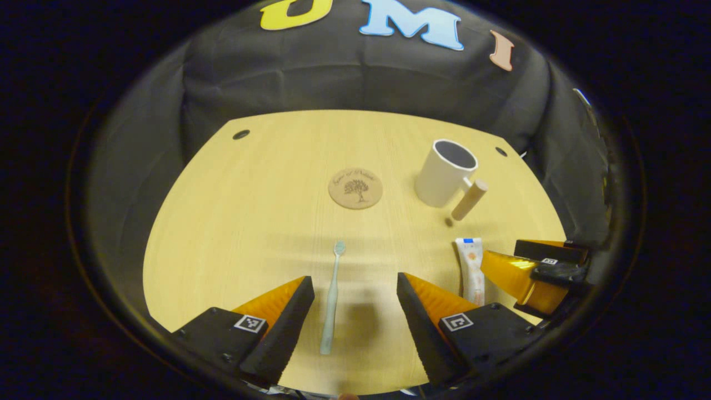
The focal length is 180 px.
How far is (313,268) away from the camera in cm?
21.8

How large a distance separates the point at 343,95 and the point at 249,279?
2.387 ft

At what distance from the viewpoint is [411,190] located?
317mm

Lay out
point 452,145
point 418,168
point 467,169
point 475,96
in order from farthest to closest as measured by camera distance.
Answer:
point 475,96 → point 418,168 → point 452,145 → point 467,169

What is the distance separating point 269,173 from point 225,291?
25.6cm

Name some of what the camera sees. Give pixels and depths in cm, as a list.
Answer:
- counter (233,222): 24.5 cm

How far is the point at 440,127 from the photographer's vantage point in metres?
0.51

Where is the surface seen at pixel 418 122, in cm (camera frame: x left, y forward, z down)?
(-20.7, 50.9, -30.7)

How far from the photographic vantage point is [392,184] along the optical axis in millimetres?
323

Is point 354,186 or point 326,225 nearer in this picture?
point 326,225

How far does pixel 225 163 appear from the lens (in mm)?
330

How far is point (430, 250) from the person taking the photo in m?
0.25

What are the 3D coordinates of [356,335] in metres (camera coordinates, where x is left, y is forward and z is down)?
(-0.001, 0.166, 0.189)

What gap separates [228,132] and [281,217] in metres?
0.45

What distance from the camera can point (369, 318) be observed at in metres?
0.18

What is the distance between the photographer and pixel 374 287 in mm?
210

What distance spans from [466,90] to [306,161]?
0.74 m

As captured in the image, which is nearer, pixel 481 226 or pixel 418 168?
pixel 481 226
